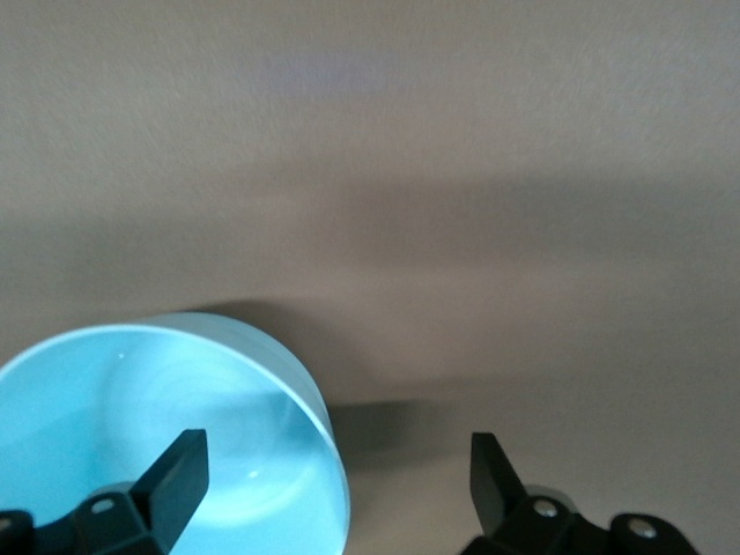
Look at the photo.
- Compute the x-y correction (tool frame, no approach) needed to point the gripper at the blue bowl @ (139, 405). Reply in plain English.
- It needs 0.082 m left and 0.008 m up.
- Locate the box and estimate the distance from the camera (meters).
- I'd need a view that shows the box, and this one doesn't.
